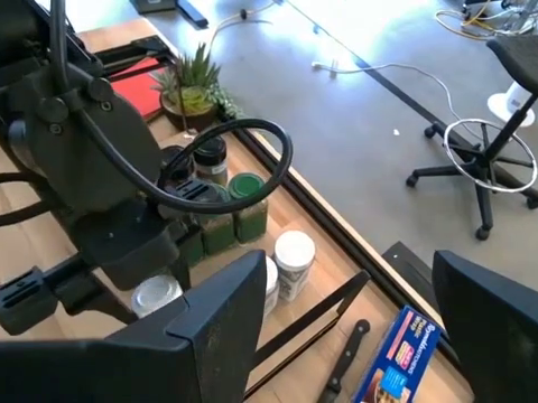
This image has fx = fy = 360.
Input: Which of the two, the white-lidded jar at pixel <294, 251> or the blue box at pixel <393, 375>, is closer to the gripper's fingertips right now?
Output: The white-lidded jar.
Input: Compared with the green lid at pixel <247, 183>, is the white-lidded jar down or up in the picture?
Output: Down.
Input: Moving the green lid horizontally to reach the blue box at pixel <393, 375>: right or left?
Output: Right.
